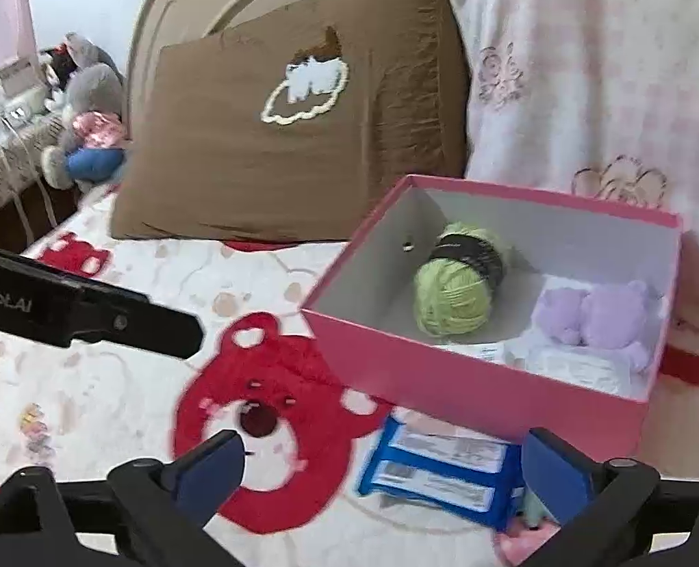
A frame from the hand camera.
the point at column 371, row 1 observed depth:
0.54 metres
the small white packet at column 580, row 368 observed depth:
0.39 metres
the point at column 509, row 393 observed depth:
0.34 metres
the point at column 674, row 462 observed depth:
0.32 metres
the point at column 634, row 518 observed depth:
0.07 metres
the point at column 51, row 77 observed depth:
1.34 metres
